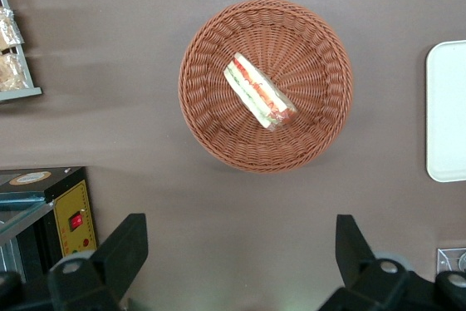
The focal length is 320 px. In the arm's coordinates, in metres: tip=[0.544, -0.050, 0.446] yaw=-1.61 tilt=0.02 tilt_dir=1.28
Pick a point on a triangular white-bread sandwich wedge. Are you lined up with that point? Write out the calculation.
Triangular white-bread sandwich wedge: at (270, 106)
Going straight down, the gripper lands at: (263, 116)
Offset right in the picture ≈ 0.010 m
Offset up in the picture ≈ 0.013 m
Picture right, in the arm's axes = (cos(yaw), sin(yaw)) = (cos(-1.61), sin(-1.61)) = (-0.039, -0.999)
Picture up, in the arm's axes = (-sin(yaw), cos(yaw)) = (0.999, -0.039)
Move = offset right × picture right + offset up × picture up = 0.010 × (-0.039, -0.999) + 0.013 × (0.999, -0.039) = (0.013, -0.010) m
Goal = tip + move = (0.544, -0.050) + (0.013, -0.010) = (0.557, -0.060) m
Distance to move = √(0.013² + (-0.010)²) = 0.016 m
Lined up (within 0.02 m)? 0.016 < 0.02, so yes
